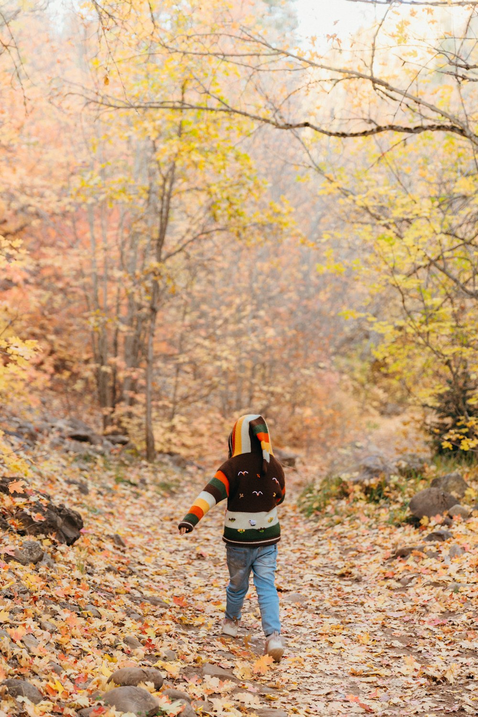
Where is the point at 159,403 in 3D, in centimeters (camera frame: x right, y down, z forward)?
(-213, 120, 1538)

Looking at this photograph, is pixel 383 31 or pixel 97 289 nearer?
pixel 383 31

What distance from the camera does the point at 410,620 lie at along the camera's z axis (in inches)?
214

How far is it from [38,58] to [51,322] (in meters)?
7.70

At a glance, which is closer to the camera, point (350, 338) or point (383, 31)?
point (383, 31)

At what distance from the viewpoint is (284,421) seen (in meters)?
18.5

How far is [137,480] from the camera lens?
1144cm

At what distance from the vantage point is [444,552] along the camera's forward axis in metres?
6.63

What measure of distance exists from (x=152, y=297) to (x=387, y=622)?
8.91m

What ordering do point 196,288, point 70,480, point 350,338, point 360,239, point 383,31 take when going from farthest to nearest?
1. point 350,338
2. point 196,288
3. point 360,239
4. point 70,480
5. point 383,31

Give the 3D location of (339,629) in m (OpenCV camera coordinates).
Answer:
(0.94, 2.55, 5.41)

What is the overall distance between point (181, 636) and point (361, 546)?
3.78 metres

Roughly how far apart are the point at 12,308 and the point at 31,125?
644 centimetres

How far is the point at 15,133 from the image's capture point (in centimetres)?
1041

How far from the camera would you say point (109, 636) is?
13.7 feet

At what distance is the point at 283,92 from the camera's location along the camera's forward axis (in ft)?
27.7

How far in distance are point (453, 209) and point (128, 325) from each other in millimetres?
8739

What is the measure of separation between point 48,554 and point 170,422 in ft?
30.4

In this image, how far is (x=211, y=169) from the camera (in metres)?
15.1

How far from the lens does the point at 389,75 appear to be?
8.74 m

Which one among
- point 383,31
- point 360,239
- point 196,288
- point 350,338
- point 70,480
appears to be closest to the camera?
point 383,31

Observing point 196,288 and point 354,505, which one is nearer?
point 354,505

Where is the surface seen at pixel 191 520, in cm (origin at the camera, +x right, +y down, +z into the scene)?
(-38, 130, 461)
